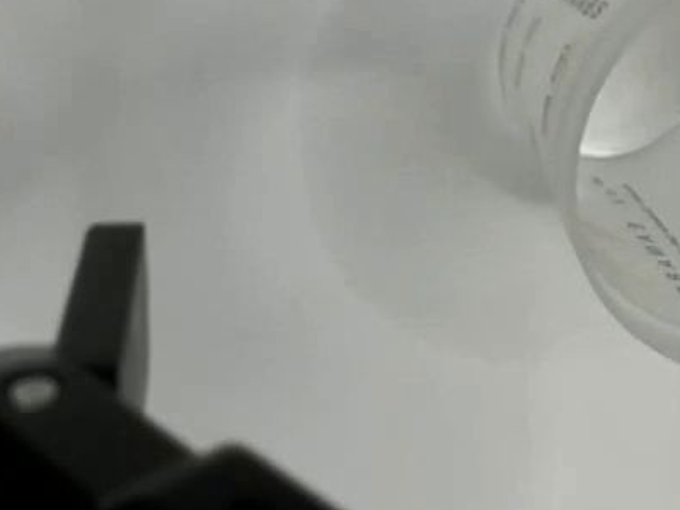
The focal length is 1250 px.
point (619, 388) depth value:
16 inches
depth at point (137, 147):
14 inches
dist point (677, 369) to point (137, 147):
7 inches
point (171, 237) distance from point (377, 60):
3 inches
3D dist point (554, 326) to point (399, 502):
3 inches
